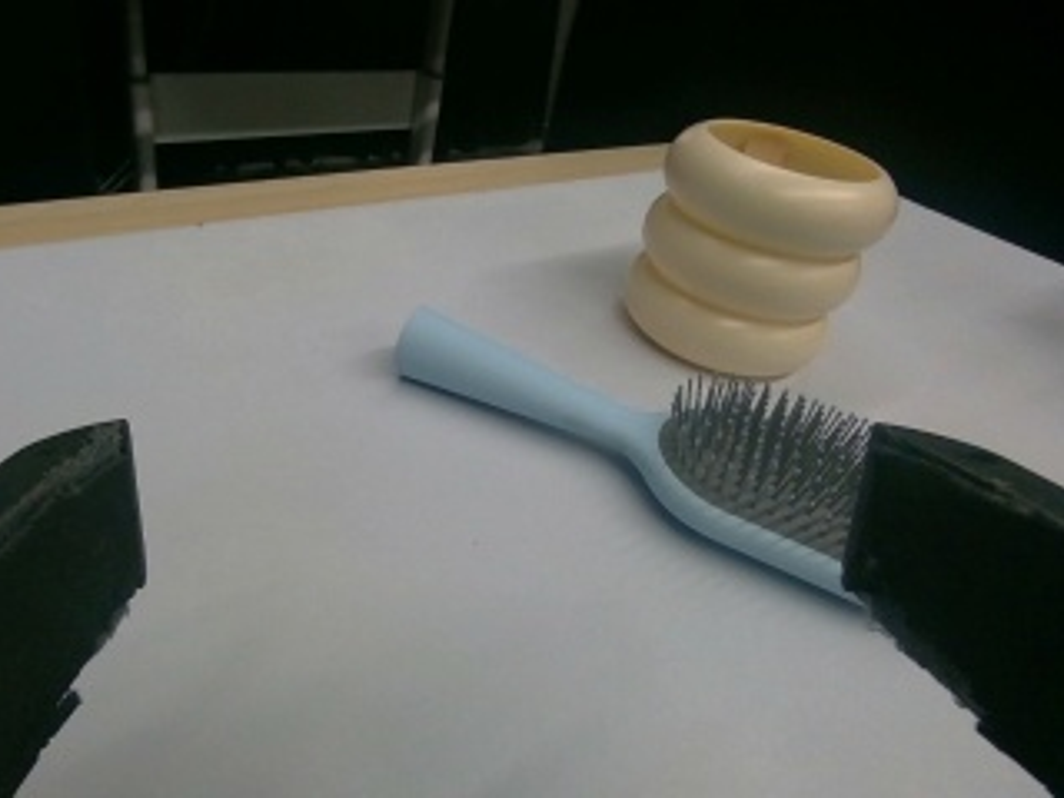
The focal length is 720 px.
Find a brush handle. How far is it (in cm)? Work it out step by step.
Position in the image: (450, 357)
Endpoints: (401, 335), (634, 441)
Span in pixels = sqrt((634 - 401)**2 + (441 - 335)**2) = 256 px
Physical span ~ 10.3 cm
Distance from the camera = focal length * physical span / span in pixels = 720 * 10.3 / 256 = 29.0 cm
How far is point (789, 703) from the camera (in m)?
0.22
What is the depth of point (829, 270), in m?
0.32
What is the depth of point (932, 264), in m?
0.52
